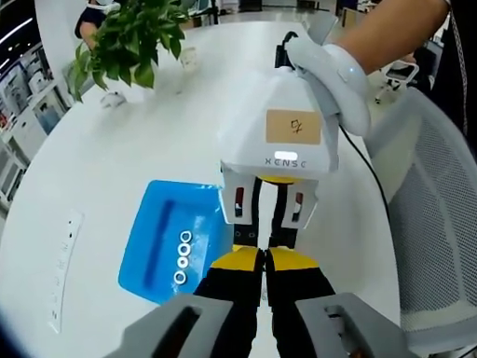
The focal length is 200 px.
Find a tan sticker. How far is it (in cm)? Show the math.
Location: (289, 126)
Edges: (267, 126), (321, 128)
Apparent size = √((321 − 267)² + (128 − 126)²) = 54 px
Actual size ≈ 2.5 cm
Distance from the camera = focal length × actual size ÷ apparent size = 200 × 2.5 ÷ 54 = 9.3 cm
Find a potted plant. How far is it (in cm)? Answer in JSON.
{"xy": [148, 20], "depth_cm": 34.6}
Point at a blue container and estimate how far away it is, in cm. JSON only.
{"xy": [175, 207], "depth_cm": 28.8}
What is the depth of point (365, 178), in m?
0.319
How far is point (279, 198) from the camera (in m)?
0.167
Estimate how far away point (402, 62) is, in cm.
134.6
